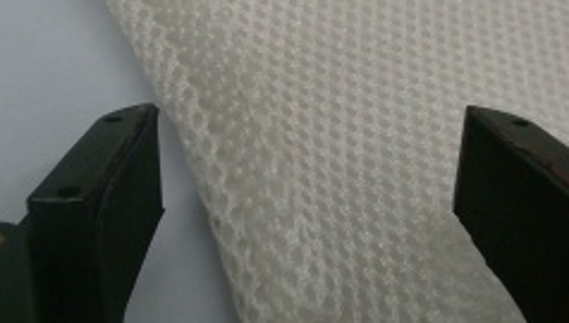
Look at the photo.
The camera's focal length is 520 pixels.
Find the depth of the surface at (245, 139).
Approx. 11 centimetres.
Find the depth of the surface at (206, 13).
Approx. 12 centimetres.
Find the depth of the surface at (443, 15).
Approx. 15 centimetres.
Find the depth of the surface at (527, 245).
Approx. 8 centimetres.
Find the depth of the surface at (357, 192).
Approx. 11 centimetres.
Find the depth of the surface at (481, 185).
Approx. 9 centimetres.
